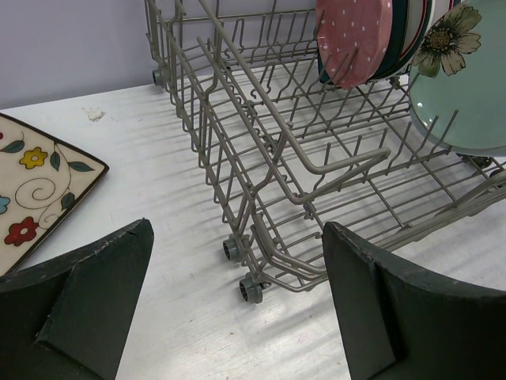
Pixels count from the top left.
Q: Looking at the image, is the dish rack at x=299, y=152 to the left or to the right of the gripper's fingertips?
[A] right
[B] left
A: [A]
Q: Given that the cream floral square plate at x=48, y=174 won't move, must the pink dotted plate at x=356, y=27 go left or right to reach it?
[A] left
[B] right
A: [A]
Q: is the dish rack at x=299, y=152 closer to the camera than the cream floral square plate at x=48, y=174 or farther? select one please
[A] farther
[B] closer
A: [B]
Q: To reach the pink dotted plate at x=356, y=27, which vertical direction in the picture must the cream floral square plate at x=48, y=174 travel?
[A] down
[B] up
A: [B]
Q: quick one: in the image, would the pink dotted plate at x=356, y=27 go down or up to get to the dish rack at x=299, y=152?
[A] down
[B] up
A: [A]
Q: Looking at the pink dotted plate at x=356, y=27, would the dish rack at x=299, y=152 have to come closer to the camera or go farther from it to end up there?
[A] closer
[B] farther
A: [B]
